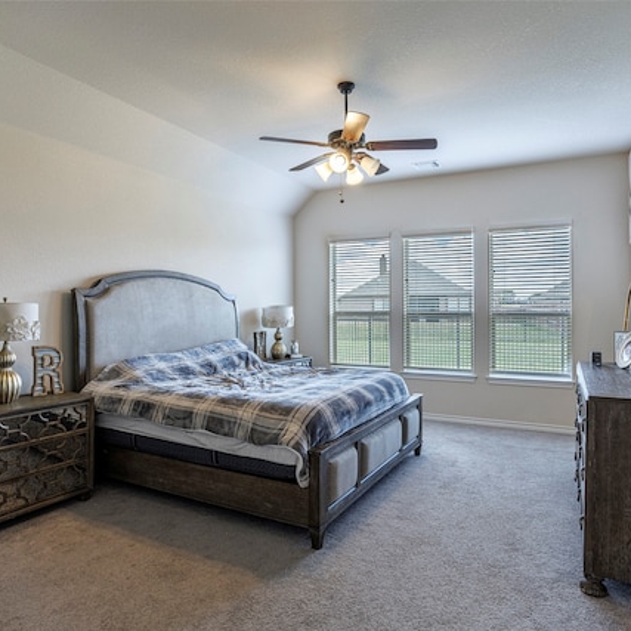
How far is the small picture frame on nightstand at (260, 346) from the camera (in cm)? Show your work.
Opposite edges: (261, 329), (261, 359)
Actual size ≈ 35.5 cm
Size in the image = 359 - 329 = 30 px
Focal length ≈ 490 px
Distance = focal length * actual size / size in the image = 490 * 35.5 / 30 = 579.8 cm
